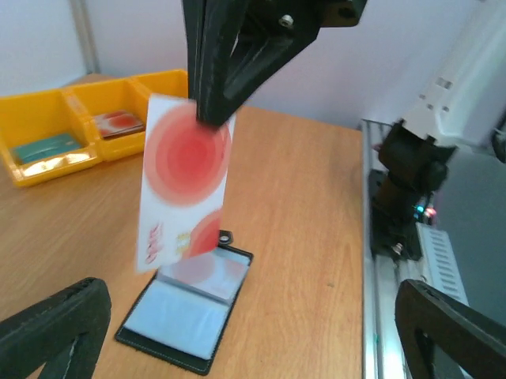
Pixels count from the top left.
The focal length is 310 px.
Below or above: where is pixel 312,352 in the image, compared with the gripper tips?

Below

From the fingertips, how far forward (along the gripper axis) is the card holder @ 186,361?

126 mm

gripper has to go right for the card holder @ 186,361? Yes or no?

No

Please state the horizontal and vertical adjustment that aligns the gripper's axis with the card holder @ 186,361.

Left by 66 mm / down by 216 mm

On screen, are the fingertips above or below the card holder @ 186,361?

Above

